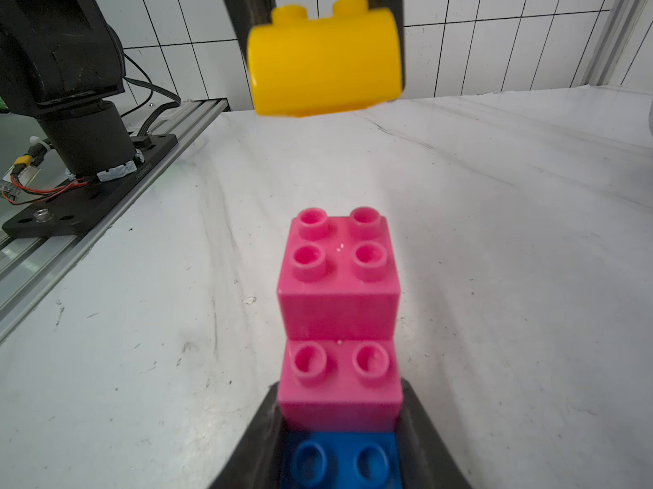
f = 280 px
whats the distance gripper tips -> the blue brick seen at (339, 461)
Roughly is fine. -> 2 centimetres, roughly.
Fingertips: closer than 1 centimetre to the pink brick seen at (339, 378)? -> no
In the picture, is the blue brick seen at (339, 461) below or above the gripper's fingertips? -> In the picture, the blue brick seen at (339, 461) is below the gripper's fingertips.
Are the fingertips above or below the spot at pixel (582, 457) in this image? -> In the image, the fingertips are above the spot at pixel (582, 457).
